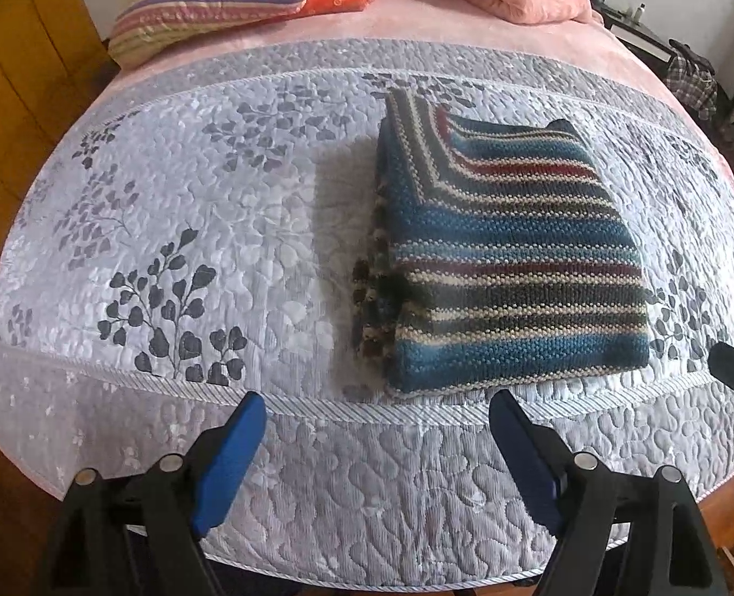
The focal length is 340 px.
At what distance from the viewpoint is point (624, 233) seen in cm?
22.0

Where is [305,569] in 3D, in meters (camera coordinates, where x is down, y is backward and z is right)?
(0.213, -0.195, -0.051)

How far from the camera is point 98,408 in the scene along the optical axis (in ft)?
0.820

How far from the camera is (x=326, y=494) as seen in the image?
0.742ft

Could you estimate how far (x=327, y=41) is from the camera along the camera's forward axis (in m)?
0.496

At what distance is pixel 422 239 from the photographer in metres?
0.229

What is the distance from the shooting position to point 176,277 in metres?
0.306

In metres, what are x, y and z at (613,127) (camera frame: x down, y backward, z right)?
(-0.297, -0.401, 0.421)

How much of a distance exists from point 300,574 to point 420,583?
0.095 meters

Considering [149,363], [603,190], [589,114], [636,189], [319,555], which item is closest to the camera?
[319,555]

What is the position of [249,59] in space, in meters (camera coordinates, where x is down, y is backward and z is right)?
(-0.449, -0.483, -0.225)

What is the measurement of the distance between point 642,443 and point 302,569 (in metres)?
0.329

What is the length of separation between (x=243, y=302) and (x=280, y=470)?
0.152 metres

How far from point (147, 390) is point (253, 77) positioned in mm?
496

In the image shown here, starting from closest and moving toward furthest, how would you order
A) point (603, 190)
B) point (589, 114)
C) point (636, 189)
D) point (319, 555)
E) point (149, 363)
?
point (319, 555) < point (603, 190) < point (149, 363) < point (636, 189) < point (589, 114)

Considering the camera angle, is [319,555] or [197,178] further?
[197,178]

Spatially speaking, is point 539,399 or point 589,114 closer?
point 539,399

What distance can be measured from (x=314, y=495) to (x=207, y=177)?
366 mm

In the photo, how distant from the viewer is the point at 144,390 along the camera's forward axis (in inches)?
10.26

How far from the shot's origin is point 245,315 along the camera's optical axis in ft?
0.947

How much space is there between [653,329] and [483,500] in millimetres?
258

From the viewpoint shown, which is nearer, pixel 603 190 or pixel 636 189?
pixel 603 190

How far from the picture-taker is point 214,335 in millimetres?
282
